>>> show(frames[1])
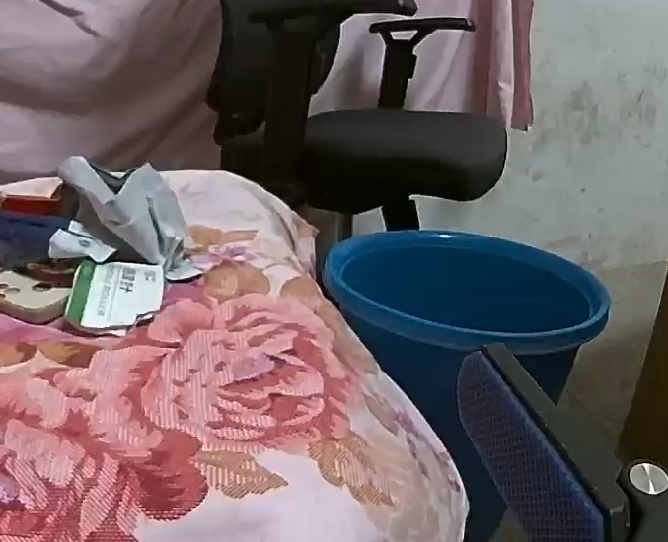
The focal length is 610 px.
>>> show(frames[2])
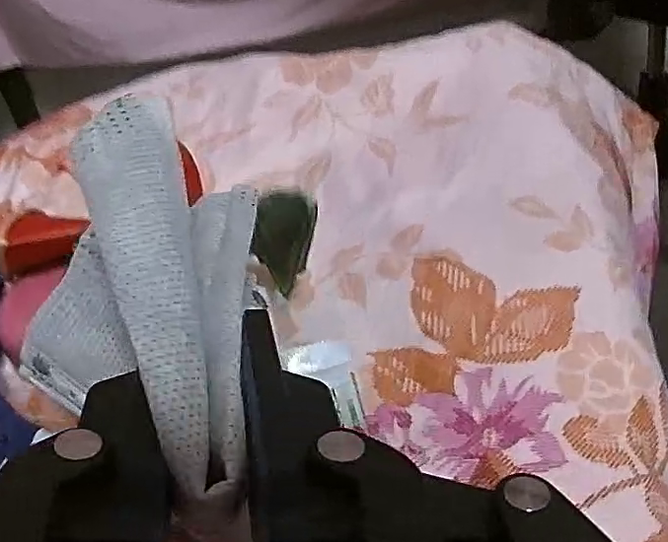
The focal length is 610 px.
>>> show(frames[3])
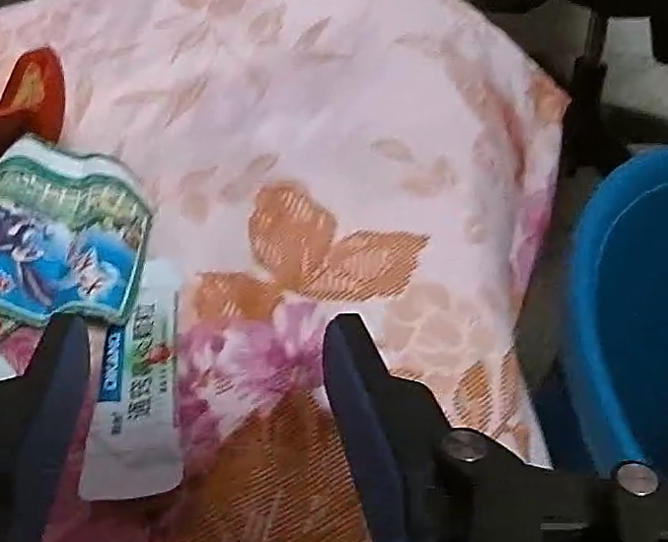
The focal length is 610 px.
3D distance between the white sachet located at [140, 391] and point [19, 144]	4 in
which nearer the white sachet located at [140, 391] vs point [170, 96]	The white sachet located at [140, 391]
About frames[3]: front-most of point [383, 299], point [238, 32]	Point [383, 299]
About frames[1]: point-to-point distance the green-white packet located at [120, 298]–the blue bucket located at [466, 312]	17 in
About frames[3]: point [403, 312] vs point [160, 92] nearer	Point [403, 312]
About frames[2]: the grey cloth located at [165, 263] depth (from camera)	4 in
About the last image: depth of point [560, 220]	34 in
